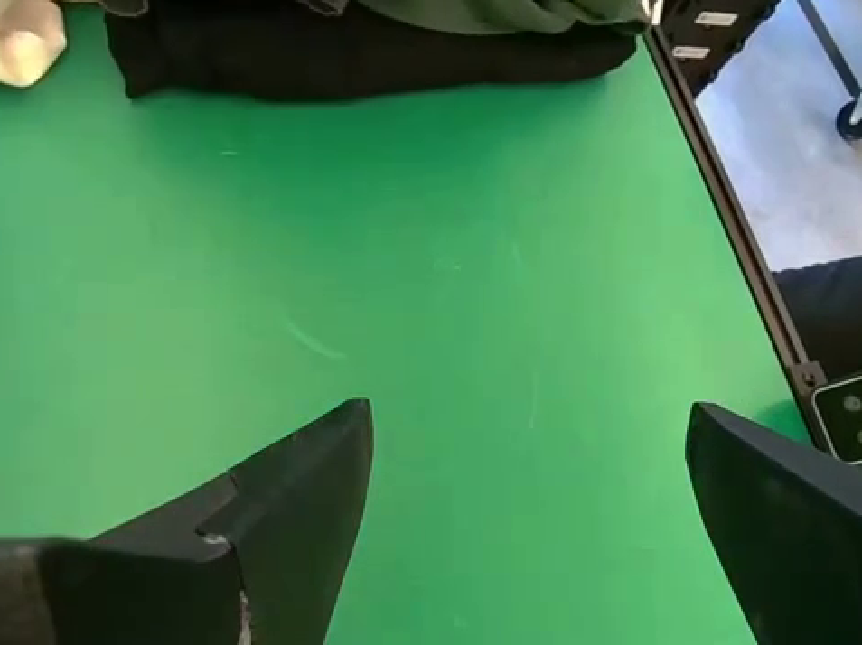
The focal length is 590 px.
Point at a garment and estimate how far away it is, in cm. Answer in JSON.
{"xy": [275, 51], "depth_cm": 29.8}
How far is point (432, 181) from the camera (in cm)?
32.8
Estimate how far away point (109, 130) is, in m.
0.286
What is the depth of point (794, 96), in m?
1.838
